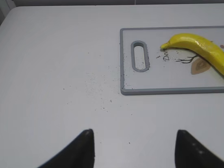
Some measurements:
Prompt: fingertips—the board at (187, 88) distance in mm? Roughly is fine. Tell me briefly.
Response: Roughly 317 millimeters.

